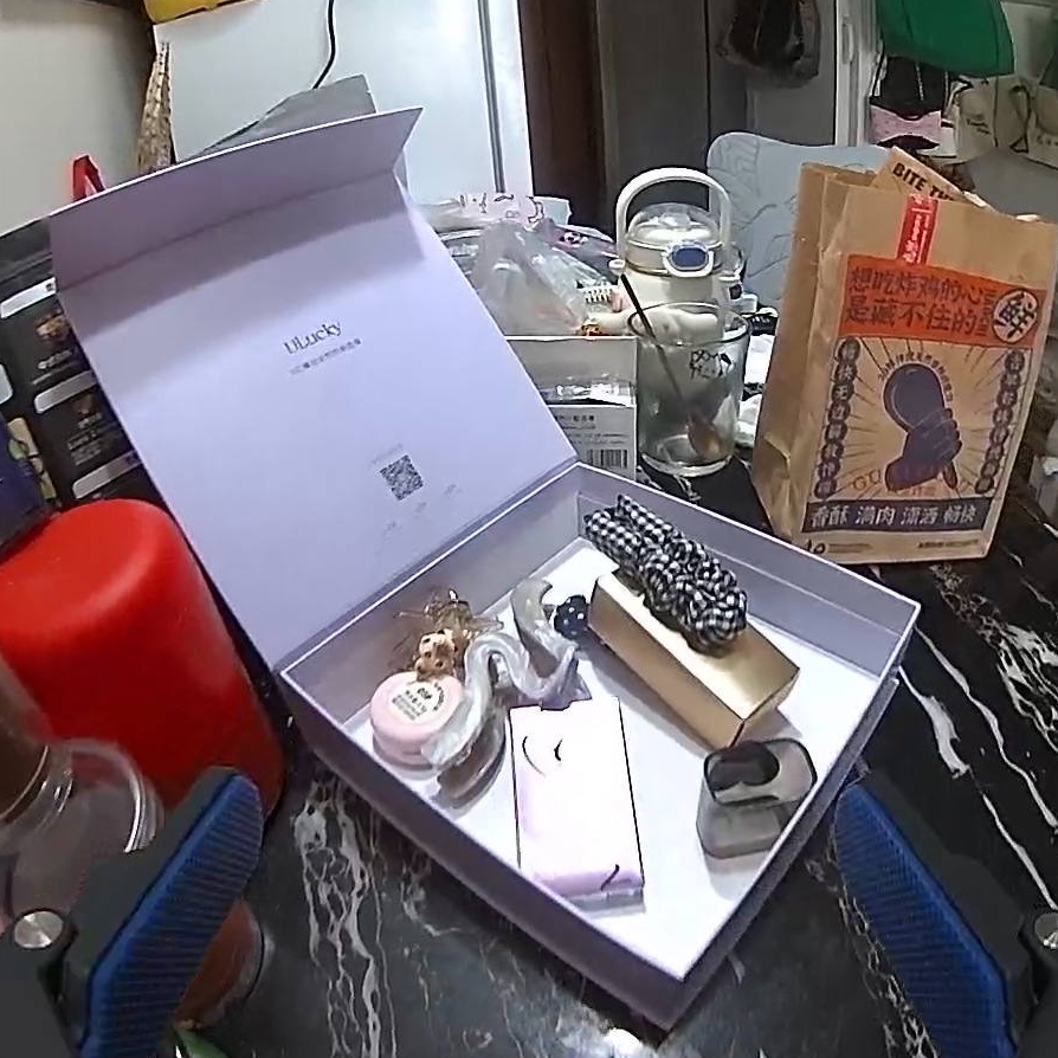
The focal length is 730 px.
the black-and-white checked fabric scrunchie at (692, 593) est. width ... 3.5 centimeters
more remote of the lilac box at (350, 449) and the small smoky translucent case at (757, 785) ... The lilac box
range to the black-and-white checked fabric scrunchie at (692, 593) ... 31.9 centimeters
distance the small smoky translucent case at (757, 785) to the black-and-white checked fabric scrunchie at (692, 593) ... 8.9 centimeters
